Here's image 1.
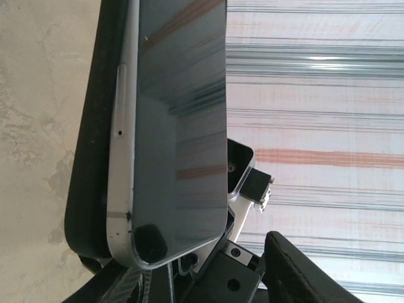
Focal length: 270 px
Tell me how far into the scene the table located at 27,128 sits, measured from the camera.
33.7 centimeters.
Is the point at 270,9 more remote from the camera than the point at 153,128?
Yes.
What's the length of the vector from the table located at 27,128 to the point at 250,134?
49.1 centimeters.
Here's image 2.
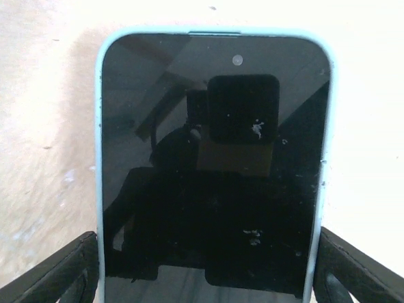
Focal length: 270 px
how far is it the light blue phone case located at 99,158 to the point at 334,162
8.8 centimeters.
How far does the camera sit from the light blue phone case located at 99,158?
8.8 centimeters.
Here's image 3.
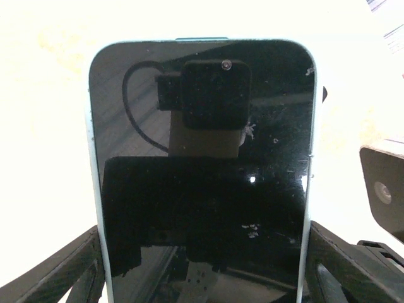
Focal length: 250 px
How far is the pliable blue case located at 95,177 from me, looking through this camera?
8.1 centimeters.
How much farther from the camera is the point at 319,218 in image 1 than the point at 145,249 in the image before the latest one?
54.8 centimeters.
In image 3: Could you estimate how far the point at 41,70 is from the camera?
24.8 centimeters.
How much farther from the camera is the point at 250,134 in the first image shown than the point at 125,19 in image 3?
38.6 centimeters.
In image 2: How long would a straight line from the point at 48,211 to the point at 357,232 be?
13.0 centimeters.
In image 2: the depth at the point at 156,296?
9.2 centimeters.
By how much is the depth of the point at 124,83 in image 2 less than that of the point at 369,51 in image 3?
41.5 centimeters.
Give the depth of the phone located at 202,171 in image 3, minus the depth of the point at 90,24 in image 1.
-39.1 centimeters.
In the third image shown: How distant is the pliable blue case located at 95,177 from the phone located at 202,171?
3.5 centimeters.
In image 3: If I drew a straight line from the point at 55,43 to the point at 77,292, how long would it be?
26.6 centimeters.
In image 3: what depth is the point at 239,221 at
8.3 centimeters.
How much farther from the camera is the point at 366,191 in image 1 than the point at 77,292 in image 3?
56.1 centimeters.
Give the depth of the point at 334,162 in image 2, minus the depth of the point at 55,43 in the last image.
-15.5 centimeters.
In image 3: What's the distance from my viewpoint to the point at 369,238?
36.7 centimeters.
